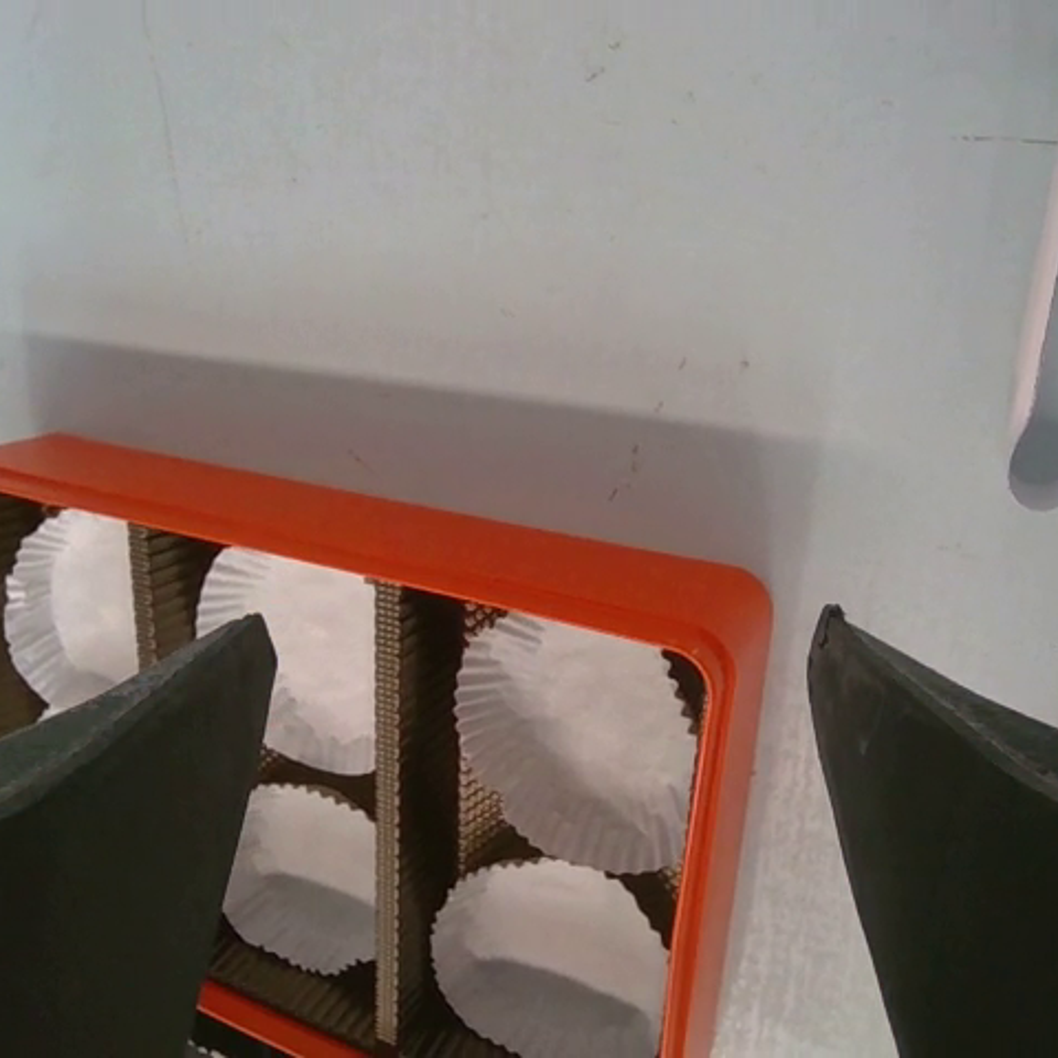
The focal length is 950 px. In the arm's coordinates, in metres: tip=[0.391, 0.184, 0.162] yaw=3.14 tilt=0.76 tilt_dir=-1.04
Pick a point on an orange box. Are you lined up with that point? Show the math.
Orange box: at (666, 600)
Going straight down, the gripper lands at: (762, 471)
Error right in the image: about -0.016 m
Error up in the image: about -0.031 m
Image right, in the arm's axes = (cos(yaw), sin(yaw)) = (cos(3.14), sin(3.14)) = (-1.000, 0.002)
Image up, in the arm's axes = (-sin(yaw), cos(yaw)) = (-0.002, -1.000)
Move = error right * image right + error up * image up = -0.016 * (-1.000, 0.002) + (-0.031) * (-0.002, -1.000) = (0.016, 0.031) m
Goal = tip + move = (0.391, 0.184) + (0.016, 0.031) = (0.407, 0.215) m
Distance to move = sqrt(0.016^2 + 0.031^2) = 0.035 m
Lined up (within 0.02 m)? 0.035 >= 0.02, so no
